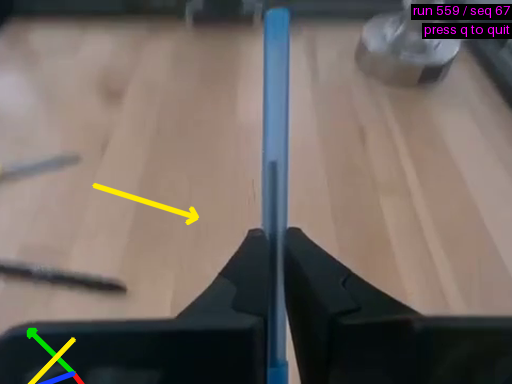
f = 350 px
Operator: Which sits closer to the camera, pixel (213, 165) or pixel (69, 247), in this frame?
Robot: pixel (69, 247)
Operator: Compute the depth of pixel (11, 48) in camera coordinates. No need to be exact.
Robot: 49 centimeters
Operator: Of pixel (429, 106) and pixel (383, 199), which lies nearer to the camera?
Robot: pixel (383, 199)
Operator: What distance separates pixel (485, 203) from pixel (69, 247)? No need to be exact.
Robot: 39 centimeters
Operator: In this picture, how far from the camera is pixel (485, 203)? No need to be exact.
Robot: 34 centimeters
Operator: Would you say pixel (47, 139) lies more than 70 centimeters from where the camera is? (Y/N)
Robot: N
